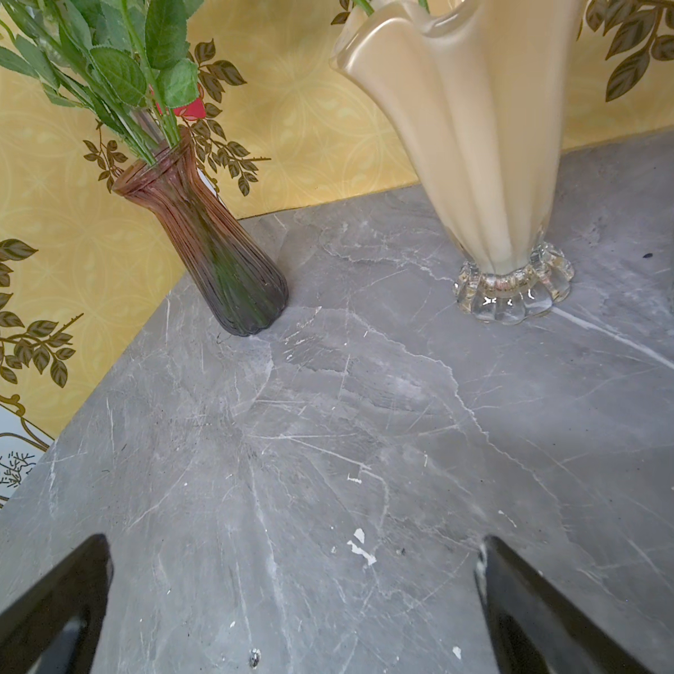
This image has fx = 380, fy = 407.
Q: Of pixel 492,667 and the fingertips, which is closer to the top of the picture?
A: the fingertips
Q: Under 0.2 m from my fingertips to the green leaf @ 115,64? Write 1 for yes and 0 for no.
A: 0
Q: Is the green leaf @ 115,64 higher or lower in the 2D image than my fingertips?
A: higher
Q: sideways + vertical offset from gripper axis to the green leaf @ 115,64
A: 0.143 m to the left, 0.137 m up
